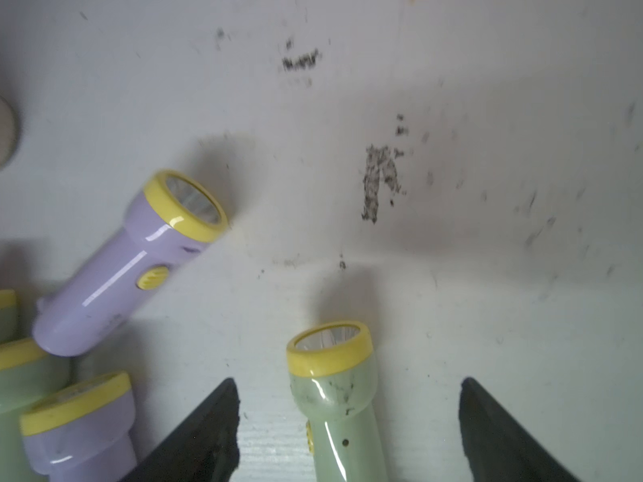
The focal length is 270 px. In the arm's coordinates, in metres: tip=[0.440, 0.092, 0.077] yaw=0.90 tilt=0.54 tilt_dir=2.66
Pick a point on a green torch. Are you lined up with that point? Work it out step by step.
Green torch: pixel (338, 404)
Spot straight below the gripper: (360, 352)
Error right in the image ≈ -0.009 m
Error up in the image ≈ -0.022 m
Image right, in the arm's axes = (cos(yaw), sin(yaw)) = (cos(0.90), sin(0.90)) = (0.622, 0.783)
Image up, in the arm's axes = (-sin(yaw), cos(yaw)) = (-0.783, 0.622)
Move = error right × image right + error up × image up = -0.009 × (0.622, 0.783) + (-0.022) × (-0.783, 0.622) = (0.012, -0.021) m
Goal = tip + move = (0.440, 0.092) + (0.012, -0.021) = (0.452, 0.071) m
Distance to move = √(0.012² + (-0.021)²) = 0.024 m
Lined up (within 0.02 m)? 0.024 ≥ 0.02, so no
